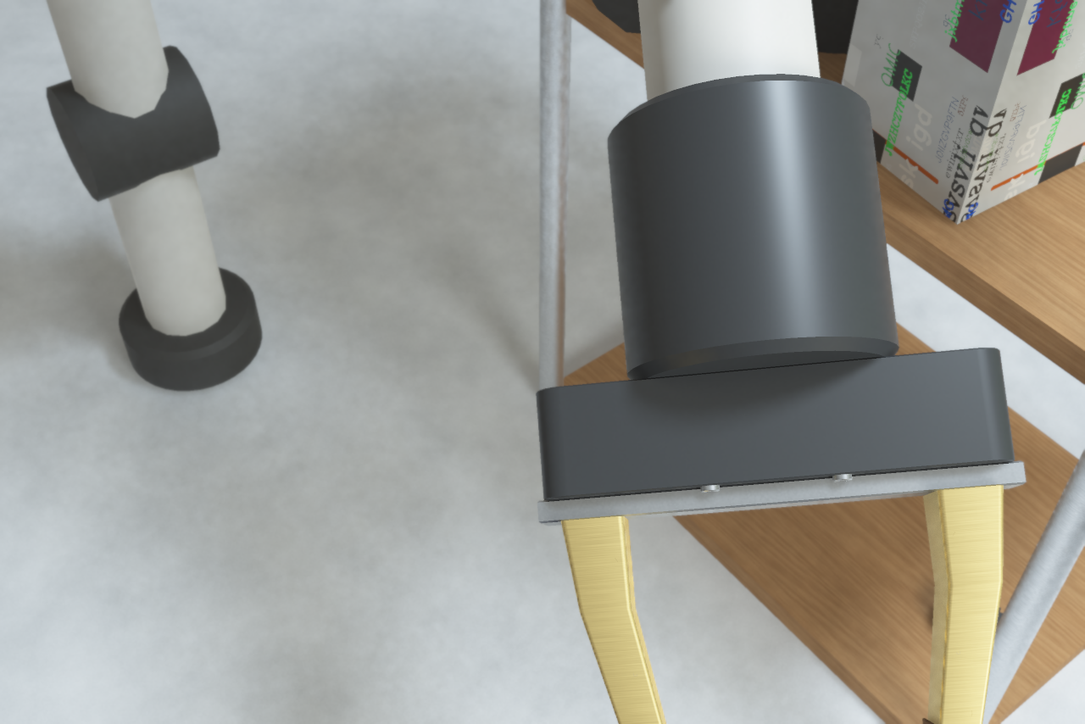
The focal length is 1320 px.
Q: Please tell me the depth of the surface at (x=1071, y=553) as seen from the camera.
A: 0.489 m.
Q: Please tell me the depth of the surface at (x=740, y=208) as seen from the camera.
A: 0.329 m.
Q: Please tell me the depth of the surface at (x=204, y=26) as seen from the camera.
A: 1.074 m.
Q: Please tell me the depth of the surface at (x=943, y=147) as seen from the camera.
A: 0.473 m.
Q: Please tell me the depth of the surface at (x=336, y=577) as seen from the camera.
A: 0.722 m.
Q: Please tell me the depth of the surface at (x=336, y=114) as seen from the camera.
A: 0.997 m.
